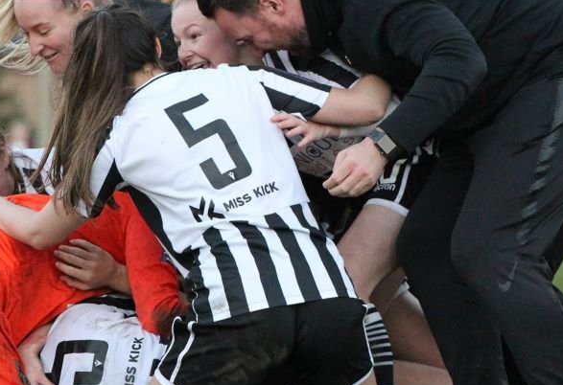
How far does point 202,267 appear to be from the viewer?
364 inches

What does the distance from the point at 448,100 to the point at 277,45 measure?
0.92 meters

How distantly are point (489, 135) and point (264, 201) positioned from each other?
926 millimetres

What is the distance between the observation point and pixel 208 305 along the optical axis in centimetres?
918

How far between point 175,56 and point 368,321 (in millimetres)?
1258

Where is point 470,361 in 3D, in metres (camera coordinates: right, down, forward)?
(0.65, 0.58, 10.17)

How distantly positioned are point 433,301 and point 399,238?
10.3 inches

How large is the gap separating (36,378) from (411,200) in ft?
4.96

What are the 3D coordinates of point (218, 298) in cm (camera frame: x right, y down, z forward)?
(-19, 33, 914)

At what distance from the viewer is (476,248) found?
371 inches

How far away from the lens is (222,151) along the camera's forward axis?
925 cm

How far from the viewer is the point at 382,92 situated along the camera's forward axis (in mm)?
9902

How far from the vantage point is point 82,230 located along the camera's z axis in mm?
10806

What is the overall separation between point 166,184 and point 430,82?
0.92m

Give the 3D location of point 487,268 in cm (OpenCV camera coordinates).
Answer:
(65, 24, 939)

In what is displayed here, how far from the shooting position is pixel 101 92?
9599 millimetres

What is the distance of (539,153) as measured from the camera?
378 inches

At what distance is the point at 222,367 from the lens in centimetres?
927
